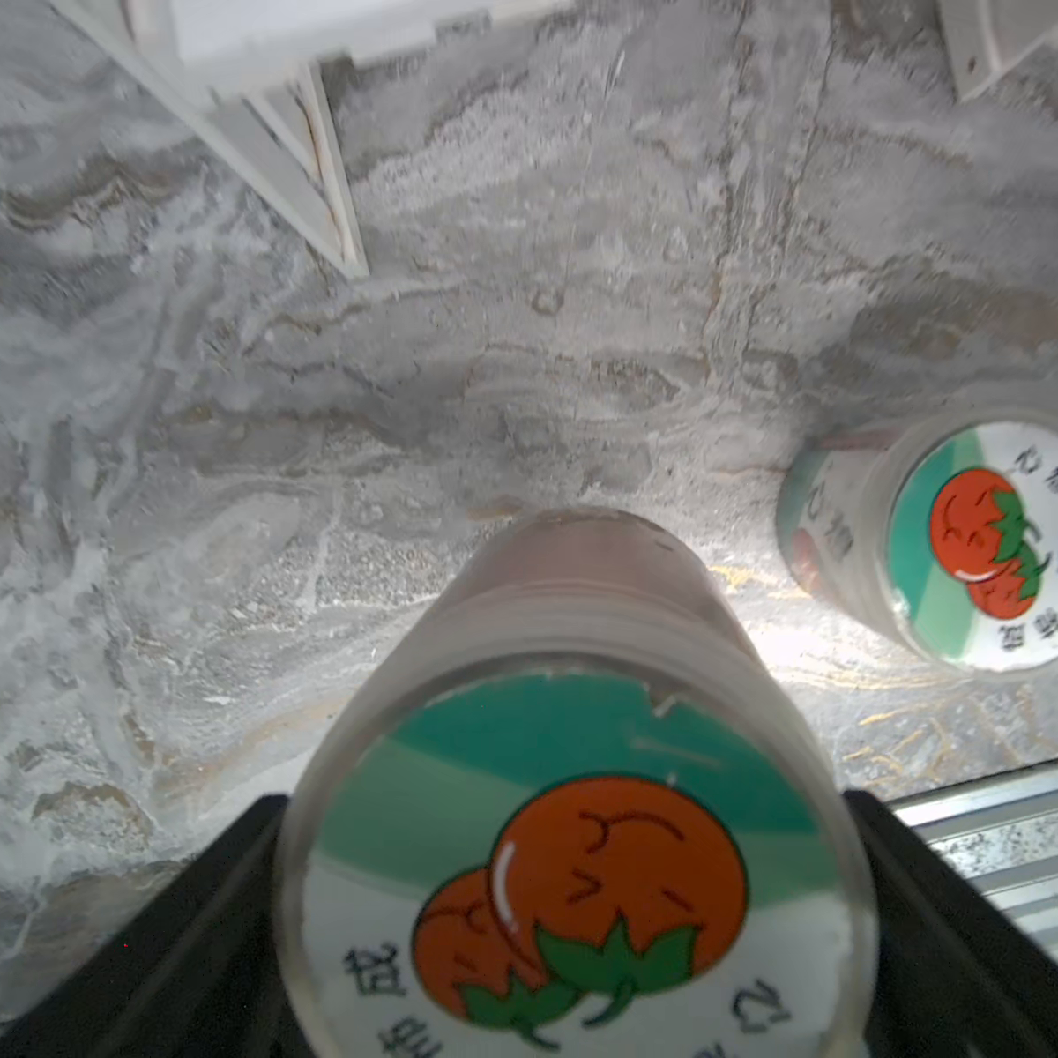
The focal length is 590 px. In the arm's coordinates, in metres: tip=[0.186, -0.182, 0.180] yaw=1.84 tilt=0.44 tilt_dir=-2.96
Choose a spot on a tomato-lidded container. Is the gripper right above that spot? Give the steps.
Tomato-lidded container: at (576, 861)
Going straight down, the gripper lands at: (567, 831)
Gap right in the picture ≈ 0.000 m
Gap up in the picture ≈ 0.005 m, after correcting for the viewing angle (in raw pixels, the point is below the landing spot)
Picture right, in the arm's axes = (cos(yaw), sin(yaw)) = (cos(1.84), sin(1.84)) = (-0.266, 0.964)
Picture up, in the arm's axes = (-sin(yaw), cos(yaw)) = (-0.964, -0.266)
Move = gap right * picture right + gap up * picture up = 0.000 * (-0.266, 0.964) + 0.005 * (-0.964, -0.266) = (-0.005, -0.001) m
Goal = tip + move = (0.186, -0.182) + (-0.005, -0.001) = (0.181, -0.183) m
Length of the move = sqrt((-0.005)^2 + (-0.001)^2) = 0.005 m
Lined up (within 0.02 m)? 0.005 < 0.02, so yes
